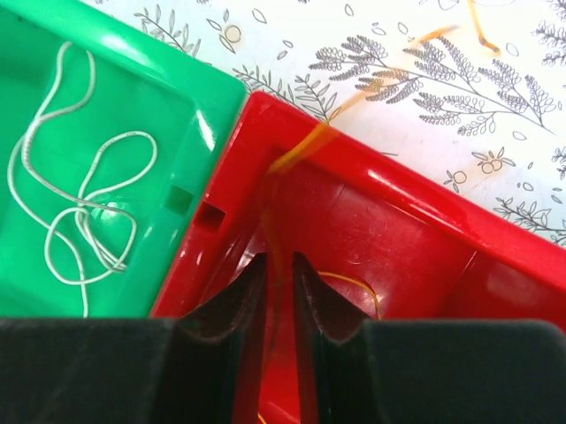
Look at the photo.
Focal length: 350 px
Query: How far is pixel (338, 69) from me, looking through this camera? A rough figure will do.
Result: Approximately 6 inches
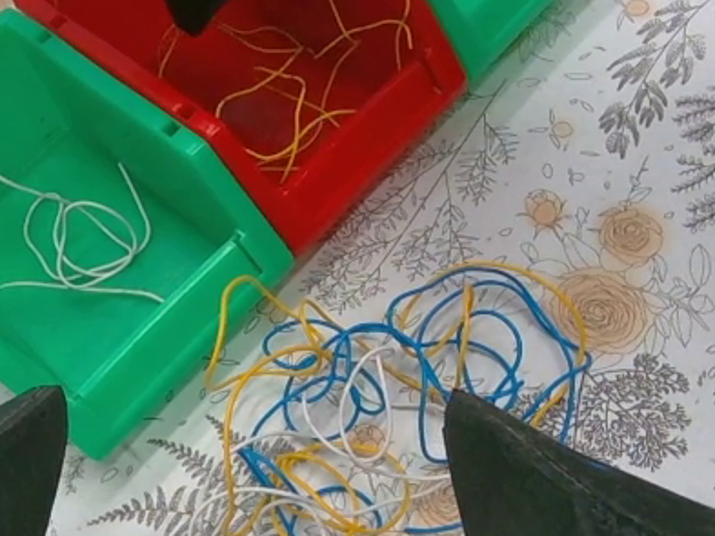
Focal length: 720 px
Query: How far is pixel (233, 442) from me, looking through this camera? A rough figure will do.
Result: Approximately 12 inches
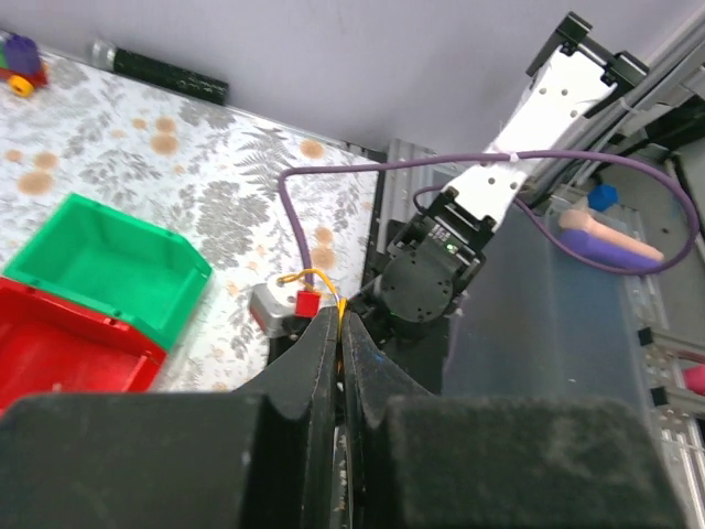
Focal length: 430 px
Query: How far is pixel (647, 349) from me, looking through this camera? A rough figure will do.
Result: Approximately 30 inches
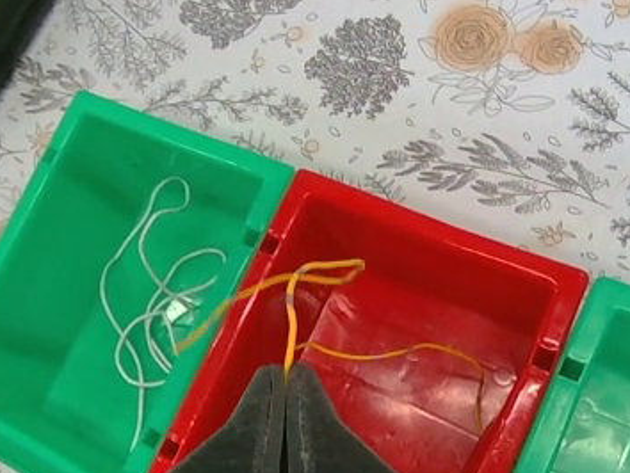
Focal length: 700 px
Query: How far is pixel (463, 457) from me, looking through this camera? A rough figure will do.
Result: Approximately 12 inches
